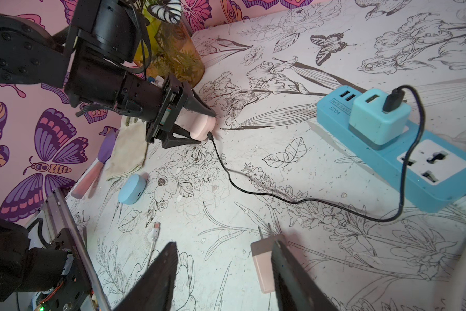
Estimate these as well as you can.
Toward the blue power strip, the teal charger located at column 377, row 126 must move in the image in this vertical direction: down.
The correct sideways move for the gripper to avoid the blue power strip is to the left.
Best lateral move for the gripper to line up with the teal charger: right.
